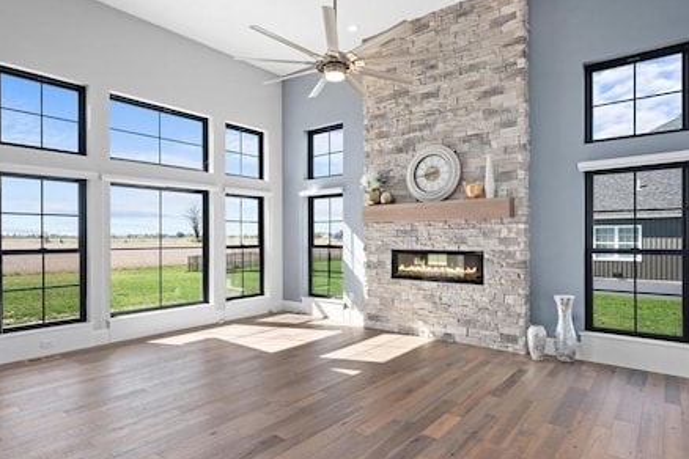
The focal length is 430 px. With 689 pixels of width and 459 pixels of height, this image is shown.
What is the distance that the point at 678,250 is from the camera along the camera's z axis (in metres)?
4.07

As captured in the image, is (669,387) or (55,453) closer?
(55,453)

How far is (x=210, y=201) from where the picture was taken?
250 inches

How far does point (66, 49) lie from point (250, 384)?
429 cm

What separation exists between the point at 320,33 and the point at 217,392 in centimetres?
483

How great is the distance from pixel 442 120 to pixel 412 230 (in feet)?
4.77

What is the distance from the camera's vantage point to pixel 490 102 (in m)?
5.08

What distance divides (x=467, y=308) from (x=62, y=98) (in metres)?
5.37

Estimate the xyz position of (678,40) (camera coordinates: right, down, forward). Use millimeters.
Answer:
(3122, -1764, 4091)

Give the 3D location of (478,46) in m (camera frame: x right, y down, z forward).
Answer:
(1.59, -2.17, 5.17)

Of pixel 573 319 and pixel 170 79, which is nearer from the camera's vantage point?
pixel 573 319

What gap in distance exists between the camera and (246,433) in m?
2.79

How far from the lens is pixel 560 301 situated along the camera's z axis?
4480 millimetres

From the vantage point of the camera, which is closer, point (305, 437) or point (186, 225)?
point (305, 437)

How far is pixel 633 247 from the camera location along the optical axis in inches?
168

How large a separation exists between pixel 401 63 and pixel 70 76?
13.4ft

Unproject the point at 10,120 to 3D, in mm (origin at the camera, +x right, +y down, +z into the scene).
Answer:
(-3543, -1148, 4510)

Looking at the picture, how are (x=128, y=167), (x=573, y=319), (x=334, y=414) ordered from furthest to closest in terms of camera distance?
1. (x=128, y=167)
2. (x=573, y=319)
3. (x=334, y=414)

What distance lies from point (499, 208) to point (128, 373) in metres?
4.19

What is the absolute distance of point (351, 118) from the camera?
6584 millimetres

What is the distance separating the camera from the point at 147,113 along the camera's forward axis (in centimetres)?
574

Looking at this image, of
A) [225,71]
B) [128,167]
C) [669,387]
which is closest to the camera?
[669,387]

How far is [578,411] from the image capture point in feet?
10.4
